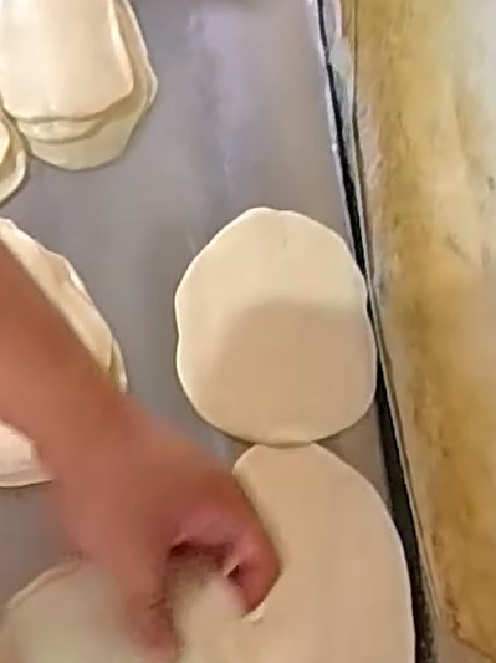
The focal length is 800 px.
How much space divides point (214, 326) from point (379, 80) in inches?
9.59

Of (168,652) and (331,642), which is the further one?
(331,642)

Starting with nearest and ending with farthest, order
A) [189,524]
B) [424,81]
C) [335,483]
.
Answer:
[189,524] → [424,81] → [335,483]

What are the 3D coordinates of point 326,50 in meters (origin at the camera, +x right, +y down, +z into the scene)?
(0.074, -0.267, 0.760)

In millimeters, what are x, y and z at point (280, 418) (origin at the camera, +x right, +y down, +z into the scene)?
(24, 67, 641)

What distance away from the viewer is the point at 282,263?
2.236 ft

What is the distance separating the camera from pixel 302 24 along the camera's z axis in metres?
0.746

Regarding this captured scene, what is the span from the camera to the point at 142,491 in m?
0.407

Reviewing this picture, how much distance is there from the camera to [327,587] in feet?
2.058

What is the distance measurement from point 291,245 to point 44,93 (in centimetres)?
24.9

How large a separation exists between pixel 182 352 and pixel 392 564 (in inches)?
8.92

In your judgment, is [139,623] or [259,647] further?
[259,647]

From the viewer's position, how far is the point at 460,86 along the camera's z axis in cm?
49.9

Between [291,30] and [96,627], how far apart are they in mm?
555

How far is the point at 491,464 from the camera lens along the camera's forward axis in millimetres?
516

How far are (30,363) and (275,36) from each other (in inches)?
19.55

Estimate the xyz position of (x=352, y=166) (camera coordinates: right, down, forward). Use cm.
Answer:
(9.3, -15.1, 73.6)

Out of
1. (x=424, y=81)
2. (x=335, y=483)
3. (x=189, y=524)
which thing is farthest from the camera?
(x=335, y=483)

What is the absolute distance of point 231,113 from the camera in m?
0.723

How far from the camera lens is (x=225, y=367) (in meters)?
0.651

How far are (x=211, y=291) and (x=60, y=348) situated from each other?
1.020 feet

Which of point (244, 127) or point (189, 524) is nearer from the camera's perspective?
point (189, 524)

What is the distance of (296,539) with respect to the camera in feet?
2.075
